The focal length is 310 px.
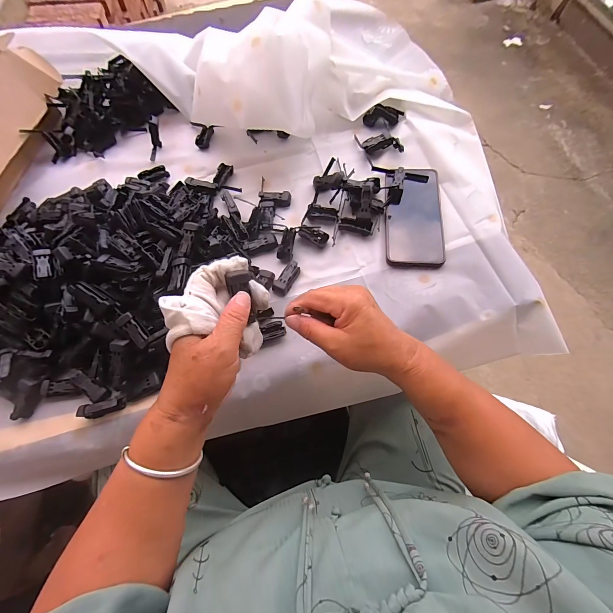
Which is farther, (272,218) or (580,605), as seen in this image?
(272,218)

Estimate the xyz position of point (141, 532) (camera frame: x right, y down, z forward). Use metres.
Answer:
(-0.125, 0.171, 0.231)

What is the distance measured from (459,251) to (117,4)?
60.14 inches

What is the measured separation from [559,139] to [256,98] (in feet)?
4.562

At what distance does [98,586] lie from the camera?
0.705ft

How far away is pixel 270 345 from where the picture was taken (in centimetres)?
38.1

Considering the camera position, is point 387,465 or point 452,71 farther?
point 452,71

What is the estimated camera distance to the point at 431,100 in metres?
0.534

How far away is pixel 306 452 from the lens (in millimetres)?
484

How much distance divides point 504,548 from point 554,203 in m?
1.291

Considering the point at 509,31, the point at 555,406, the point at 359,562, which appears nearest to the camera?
the point at 359,562

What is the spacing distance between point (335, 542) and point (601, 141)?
172.3 cm

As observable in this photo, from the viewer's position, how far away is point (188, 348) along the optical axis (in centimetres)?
23.6

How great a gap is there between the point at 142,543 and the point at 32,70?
0.728 m

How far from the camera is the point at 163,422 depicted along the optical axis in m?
0.236

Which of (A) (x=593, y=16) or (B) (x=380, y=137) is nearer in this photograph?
(B) (x=380, y=137)

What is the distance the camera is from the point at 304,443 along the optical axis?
0.487 m

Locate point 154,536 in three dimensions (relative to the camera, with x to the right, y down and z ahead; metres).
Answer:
(-0.119, 0.181, 0.240)

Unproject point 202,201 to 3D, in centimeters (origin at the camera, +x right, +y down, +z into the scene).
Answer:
(-15.9, -16.1, 46.8)

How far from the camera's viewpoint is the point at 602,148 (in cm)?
120.5

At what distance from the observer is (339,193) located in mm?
454

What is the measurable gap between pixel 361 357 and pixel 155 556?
0.229m

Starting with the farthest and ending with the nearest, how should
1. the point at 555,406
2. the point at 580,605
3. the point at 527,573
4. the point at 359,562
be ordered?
the point at 555,406 > the point at 359,562 > the point at 527,573 > the point at 580,605
